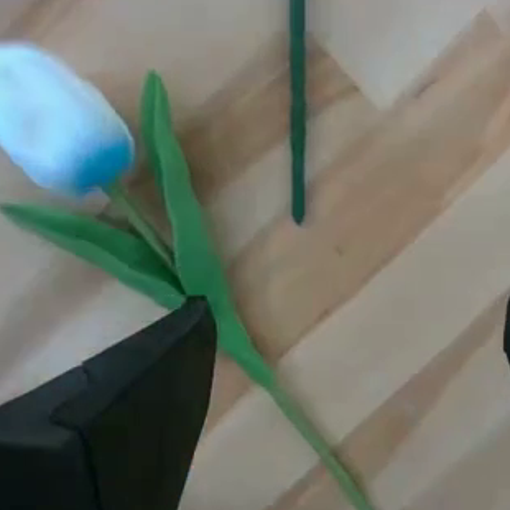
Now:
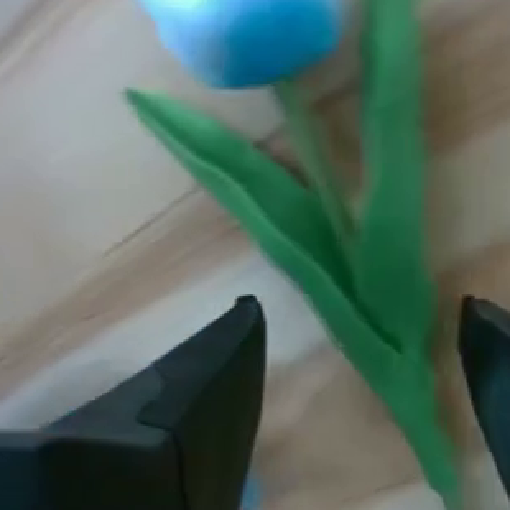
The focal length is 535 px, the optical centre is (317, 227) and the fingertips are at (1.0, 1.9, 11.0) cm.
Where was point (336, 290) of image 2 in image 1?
[174, 291]
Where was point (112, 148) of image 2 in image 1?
out of view
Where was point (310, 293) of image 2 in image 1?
[156, 297]
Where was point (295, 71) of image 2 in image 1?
[117, 178]
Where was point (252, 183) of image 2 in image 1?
[105, 243]
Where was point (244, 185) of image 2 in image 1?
[101, 245]
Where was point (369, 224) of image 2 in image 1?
[179, 248]
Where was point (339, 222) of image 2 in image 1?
[163, 251]
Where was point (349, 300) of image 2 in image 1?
[182, 293]
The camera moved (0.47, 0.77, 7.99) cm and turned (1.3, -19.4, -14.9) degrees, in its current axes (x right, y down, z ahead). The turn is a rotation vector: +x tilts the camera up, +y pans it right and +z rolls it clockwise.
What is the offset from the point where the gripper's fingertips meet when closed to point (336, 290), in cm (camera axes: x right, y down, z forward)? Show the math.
In image 1: (174, 291)
Lens distortion: small
With the camera's turn undone = (174, 291) rotated by (-1.3, 19.4, 14.9) degrees = (344, 286)
Shift in x = 344 - 336 = 8 px, too small to triangulate
Depth ≈ 10.4 cm
Right of the camera = (x - centre x) × depth / focal length = (336 - 317) × 10.4 / 535 = 0.4 cm
Down from the camera = (y - centre y) × depth / focal length = (290 - 227) × 10.4 / 535 = 1.2 cm
From the fingertips = (right, down, depth) - fingertips = (0.4, 1.2, 10.4) - (1.0, 1.9, 11.0) = (-0.6, -0.7, -0.6) cm
Would the fingertips close on that exact spot? yes
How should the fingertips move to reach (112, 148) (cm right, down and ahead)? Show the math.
In image 1: out of view, so can't triangulate
Depth ≈ 12.4 cm
Right of the camera = (x - centre x) × depth / focal length = (112 - 317) × 12.4 / 535 = -4.8 cm
Down from the camera = (y - centre y) × depth / focal length = (148 - 227) × 12.4 / 535 = -1.8 cm
From the fingertips = (right, down, depth) - fingertips = (-4.8, -1.8, 12.4) - (1.0, 1.9, 11.0) = (-5.8, -3.7, 1.4) cm
Would the fingertips close on that exact spot? no
